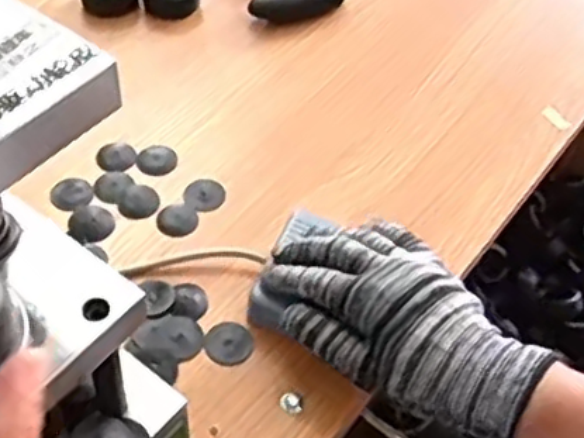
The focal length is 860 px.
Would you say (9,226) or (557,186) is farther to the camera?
(557,186)

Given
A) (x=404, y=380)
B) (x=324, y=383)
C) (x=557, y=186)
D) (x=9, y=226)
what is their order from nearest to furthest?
(x=9, y=226), (x=404, y=380), (x=324, y=383), (x=557, y=186)

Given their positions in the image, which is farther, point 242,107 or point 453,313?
point 242,107

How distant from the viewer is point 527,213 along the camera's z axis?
1139mm

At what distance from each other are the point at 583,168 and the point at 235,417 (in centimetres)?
88.4

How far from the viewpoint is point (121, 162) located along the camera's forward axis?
650mm

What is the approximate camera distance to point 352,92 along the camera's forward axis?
744 mm

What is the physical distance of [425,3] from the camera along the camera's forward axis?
2.766 ft

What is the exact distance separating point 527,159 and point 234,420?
32.9cm

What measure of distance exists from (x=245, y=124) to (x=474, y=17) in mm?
250

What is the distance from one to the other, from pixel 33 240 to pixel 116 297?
0.05 m

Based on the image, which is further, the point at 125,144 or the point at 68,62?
the point at 125,144

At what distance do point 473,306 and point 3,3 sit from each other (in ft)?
1.04

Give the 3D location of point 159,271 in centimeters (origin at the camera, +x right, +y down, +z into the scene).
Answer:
(-9.0, 3.5, 57.5)

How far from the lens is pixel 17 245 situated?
38.2 centimetres

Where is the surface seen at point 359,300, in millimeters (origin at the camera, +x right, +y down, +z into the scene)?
(37, 45, 486)

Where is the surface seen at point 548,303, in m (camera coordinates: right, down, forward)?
(0.284, 0.094, 0.995)

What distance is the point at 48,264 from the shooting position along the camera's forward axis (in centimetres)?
37.5

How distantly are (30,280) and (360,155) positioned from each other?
36.8 centimetres

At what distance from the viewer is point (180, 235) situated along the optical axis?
0.60 m

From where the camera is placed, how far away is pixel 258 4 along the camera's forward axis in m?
0.78

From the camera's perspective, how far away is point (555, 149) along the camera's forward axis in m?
0.69

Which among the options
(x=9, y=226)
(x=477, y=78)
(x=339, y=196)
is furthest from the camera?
(x=477, y=78)
